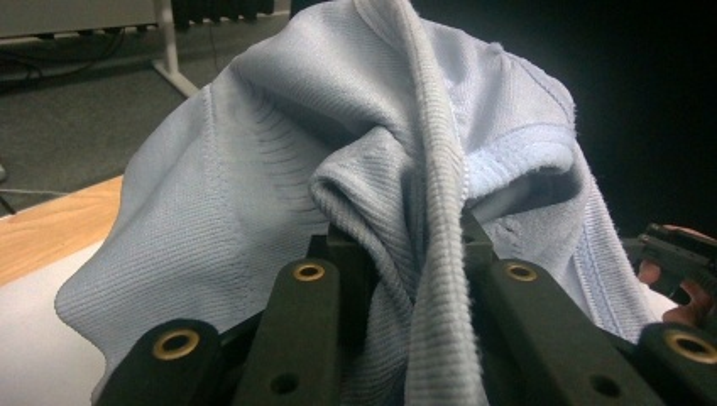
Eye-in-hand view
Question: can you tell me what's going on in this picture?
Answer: a black gripper is holding up a bunched piece of light blue fabric over a table, with a hand and another dark device partly visible on the right.

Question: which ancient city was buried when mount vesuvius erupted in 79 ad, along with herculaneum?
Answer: pompeii

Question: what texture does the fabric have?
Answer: fine ribbed lines

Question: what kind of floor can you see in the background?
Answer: dark grey, looks like carpet

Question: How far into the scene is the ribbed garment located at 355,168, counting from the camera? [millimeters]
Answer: Maybe 87mm.

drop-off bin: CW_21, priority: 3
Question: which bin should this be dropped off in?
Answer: CW_21

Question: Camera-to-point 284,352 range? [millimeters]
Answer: Roughly 53mm from the viewpoint.

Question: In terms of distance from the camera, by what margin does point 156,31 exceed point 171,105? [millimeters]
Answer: 429mm more distance.

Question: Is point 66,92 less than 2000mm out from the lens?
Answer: yes

